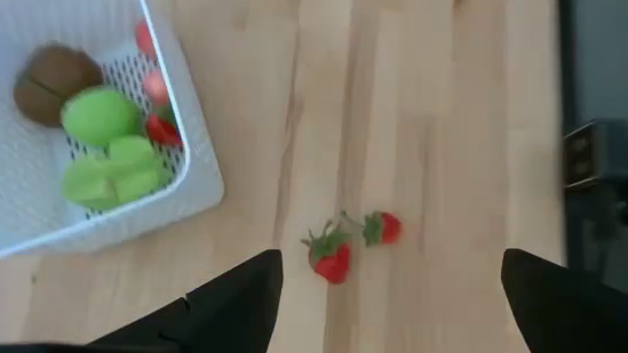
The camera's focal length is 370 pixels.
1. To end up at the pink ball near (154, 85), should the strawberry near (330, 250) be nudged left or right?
Left
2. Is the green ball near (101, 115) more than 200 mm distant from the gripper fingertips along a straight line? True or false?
True
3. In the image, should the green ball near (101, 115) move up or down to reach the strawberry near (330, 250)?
Down
